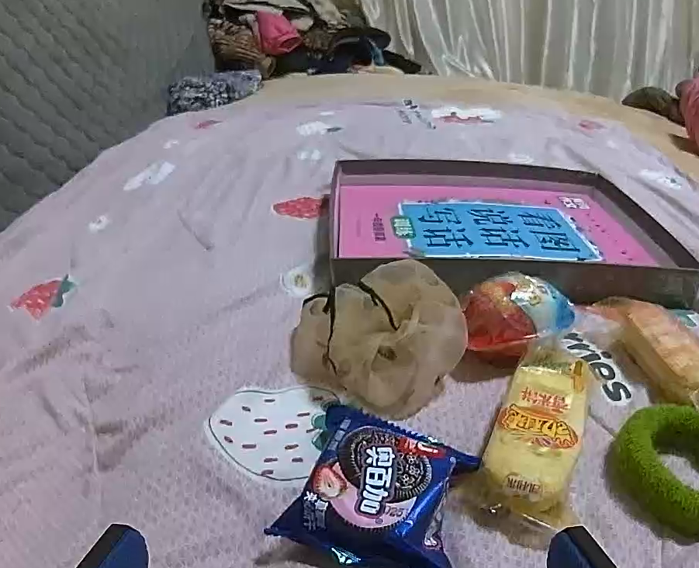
Q: What's the front-to-back distance from the blue Oreo packet at x=379, y=503 to the beige scrunchie at x=383, y=337, relative to the camera? Reply in plain English.
A: 75 mm behind.
Q: How far is the yellow cake packet at x=538, y=434 from the pink book at x=484, y=224? Reply in plain English.
A: That's roughly 279 mm.
Q: How far off is the pink book at x=484, y=224 from whoever took this picture? Reply in plain English.
A: Looks like 433 mm.
Q: Along the viewing direction, how far away is the shallow dark box at x=662, y=282? Reply in plain English.
A: That's 321 mm.
Q: The yellow cake packet at x=538, y=434 and point x=431, y=403: which is further from the camera? Reply in plain English.
A: It would be point x=431, y=403.
Q: Point x=73, y=324 or point x=221, y=8: which one is farther away from the camera? Reply in plain English.
A: The more distant is point x=221, y=8.
Q: What's the 3D distance the blue Oreo packet at x=379, y=503 to point x=431, y=403? Reply in plain English.
A: Around 83 mm.
